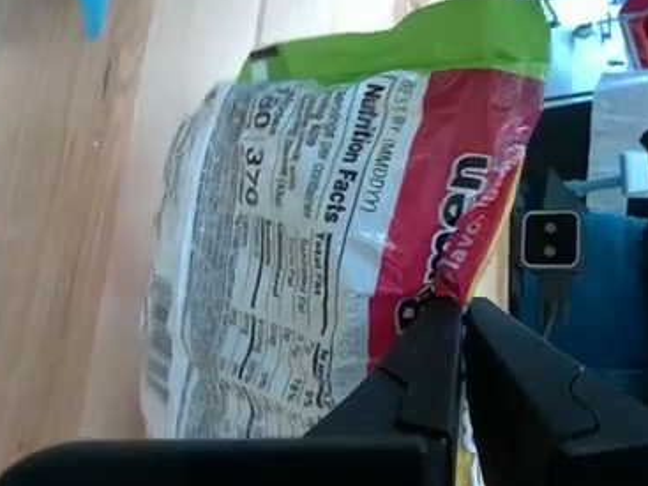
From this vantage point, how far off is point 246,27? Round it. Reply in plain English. In camera coordinates, point 246,27 has a depth of 9 inches.
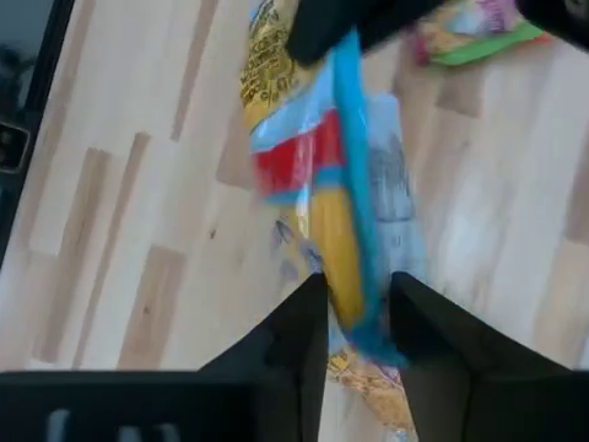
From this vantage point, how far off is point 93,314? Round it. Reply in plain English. In camera coordinates, point 93,314 has a depth of 15 inches.
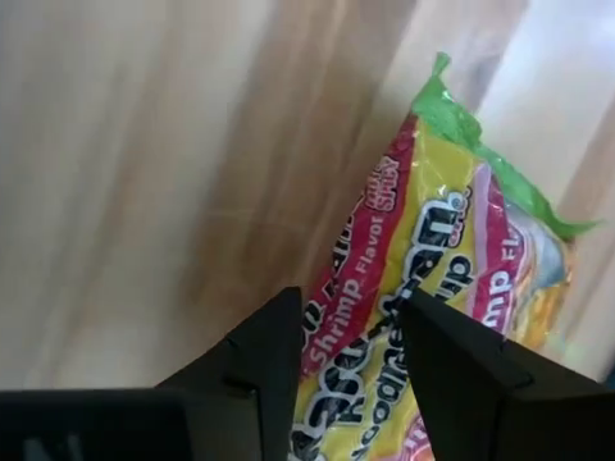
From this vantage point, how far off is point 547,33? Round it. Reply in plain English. In camera coordinates, point 547,33 has a depth of 5 inches.
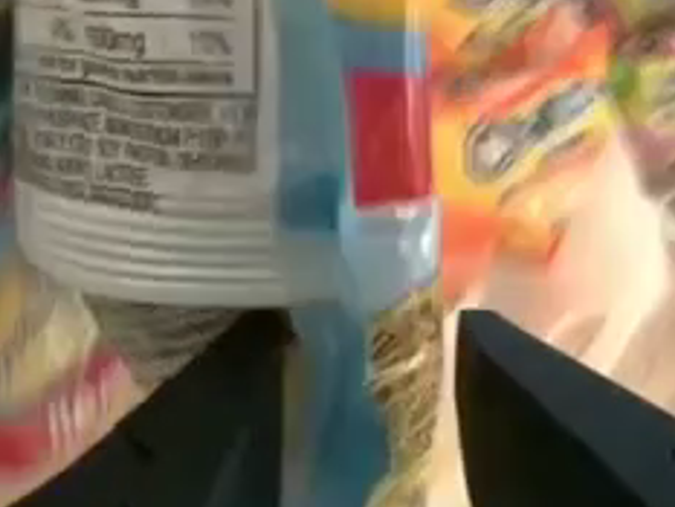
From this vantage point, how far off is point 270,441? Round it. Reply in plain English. In camera coordinates, point 270,441 has a depth of 3 inches.
